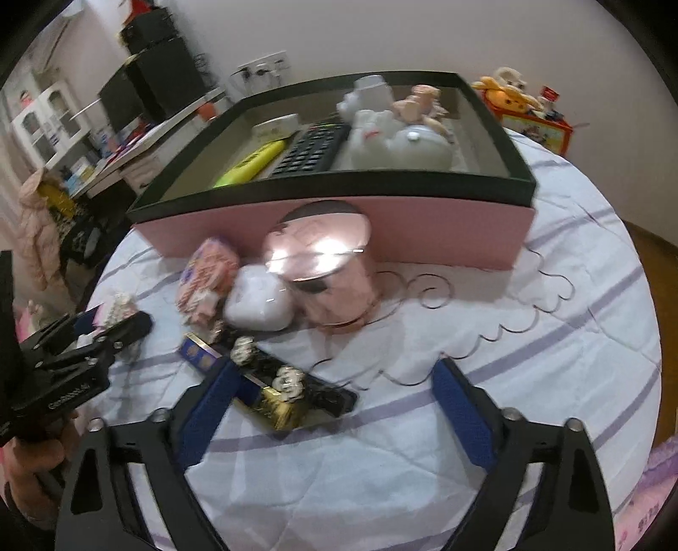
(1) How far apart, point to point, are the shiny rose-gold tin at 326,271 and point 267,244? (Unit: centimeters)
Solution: ~3.3 cm.
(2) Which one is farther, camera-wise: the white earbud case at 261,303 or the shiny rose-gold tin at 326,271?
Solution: The white earbud case.
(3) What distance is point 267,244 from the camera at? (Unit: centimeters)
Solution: ~11.1 cm.
